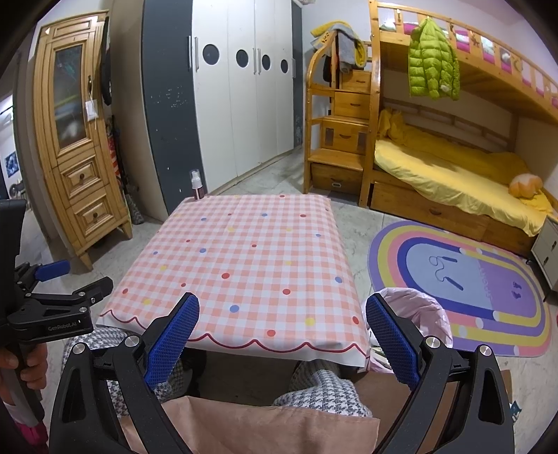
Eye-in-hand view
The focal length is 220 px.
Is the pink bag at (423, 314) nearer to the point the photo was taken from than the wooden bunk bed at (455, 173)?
yep
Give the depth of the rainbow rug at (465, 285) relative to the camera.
30.6 inches
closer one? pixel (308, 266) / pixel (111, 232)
pixel (308, 266)
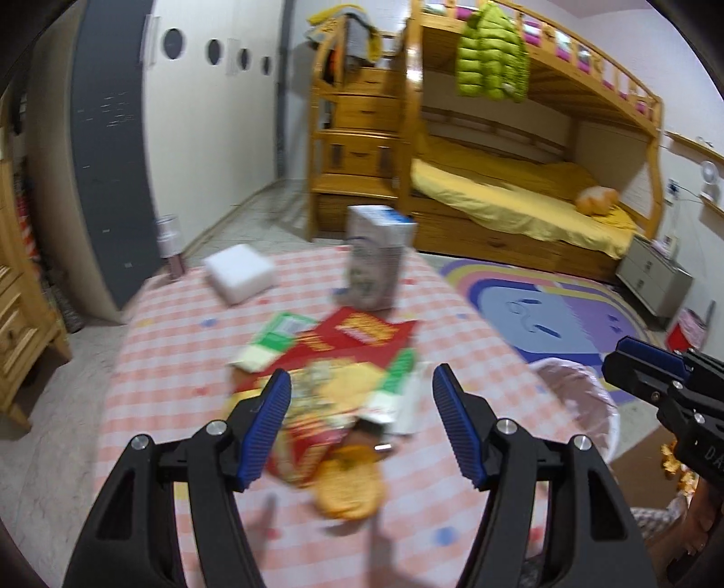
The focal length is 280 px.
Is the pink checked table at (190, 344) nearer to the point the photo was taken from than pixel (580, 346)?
yep
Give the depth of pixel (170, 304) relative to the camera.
12.0 inches
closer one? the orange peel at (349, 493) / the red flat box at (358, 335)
the orange peel
